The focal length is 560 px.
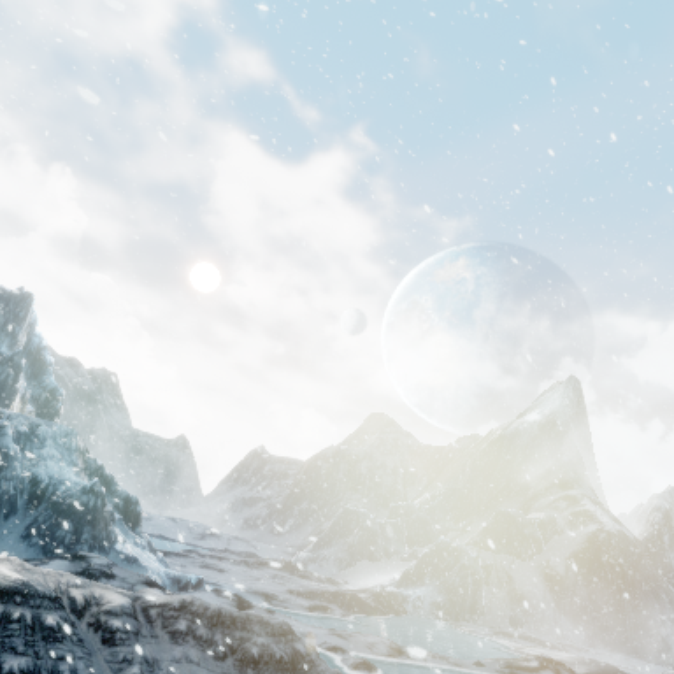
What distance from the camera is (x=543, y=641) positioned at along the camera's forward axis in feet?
103

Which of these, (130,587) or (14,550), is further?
(14,550)

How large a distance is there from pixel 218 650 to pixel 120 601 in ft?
6.29

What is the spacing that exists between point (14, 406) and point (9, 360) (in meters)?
2.69

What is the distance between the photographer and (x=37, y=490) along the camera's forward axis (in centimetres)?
2030

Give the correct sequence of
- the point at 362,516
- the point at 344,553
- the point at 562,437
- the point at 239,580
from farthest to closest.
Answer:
the point at 562,437 > the point at 362,516 > the point at 344,553 > the point at 239,580

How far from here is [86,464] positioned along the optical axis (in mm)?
24232

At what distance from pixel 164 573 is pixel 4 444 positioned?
712 centimetres

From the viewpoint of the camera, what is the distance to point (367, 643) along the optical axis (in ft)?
56.4

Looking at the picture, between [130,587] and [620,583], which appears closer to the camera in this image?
[130,587]

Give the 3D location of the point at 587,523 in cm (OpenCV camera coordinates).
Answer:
(2452, 1853, 5074)

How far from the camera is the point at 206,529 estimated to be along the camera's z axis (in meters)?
72.0

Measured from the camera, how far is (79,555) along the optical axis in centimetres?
1605

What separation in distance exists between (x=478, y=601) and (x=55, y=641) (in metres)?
38.4

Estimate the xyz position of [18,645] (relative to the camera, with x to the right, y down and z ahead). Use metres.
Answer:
(-4.21, 4.16, 7.31)

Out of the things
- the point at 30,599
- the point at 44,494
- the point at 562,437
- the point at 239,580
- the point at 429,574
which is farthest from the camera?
the point at 562,437

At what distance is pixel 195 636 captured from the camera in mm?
8888

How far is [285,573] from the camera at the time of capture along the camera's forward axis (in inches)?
1543

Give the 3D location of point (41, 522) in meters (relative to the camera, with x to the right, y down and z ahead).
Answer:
(-9.86, 6.44, 19.09)

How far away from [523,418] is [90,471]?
6350cm

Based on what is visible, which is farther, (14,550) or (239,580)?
(239,580)

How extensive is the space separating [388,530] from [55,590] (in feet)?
167

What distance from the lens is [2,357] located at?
114 feet
